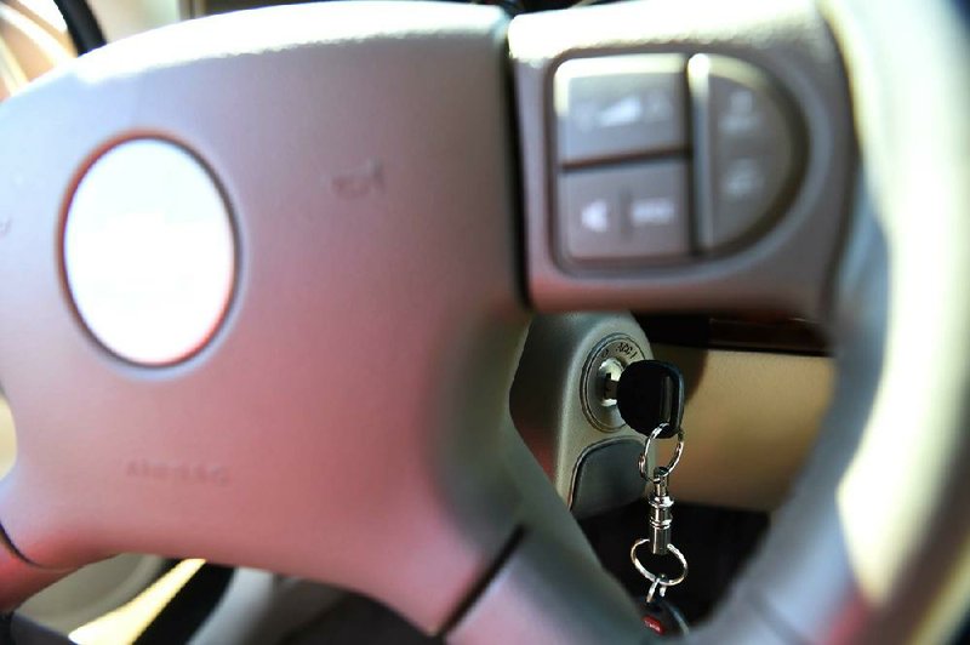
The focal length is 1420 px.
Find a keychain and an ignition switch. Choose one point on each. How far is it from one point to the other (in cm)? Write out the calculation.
Keychain: pixel (643, 414), depth ≈ 61.1 cm
Ignition switch: pixel (606, 380), depth ≈ 63.4 cm
Difference in the image plane ≈ 1.9 cm
Depth difference = 63.4 − 61.1 = 2.3 cm
Straight-line distance = √(difference in the image plane² + depth difference²) = √(1.9² + 2.3²) = 3.0 cm
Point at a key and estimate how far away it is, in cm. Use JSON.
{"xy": [651, 397], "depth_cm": 60.6}
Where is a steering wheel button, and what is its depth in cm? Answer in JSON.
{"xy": [737, 149], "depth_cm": 42.3}
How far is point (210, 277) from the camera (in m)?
0.469
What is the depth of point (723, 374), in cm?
75.1
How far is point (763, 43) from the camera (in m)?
0.424
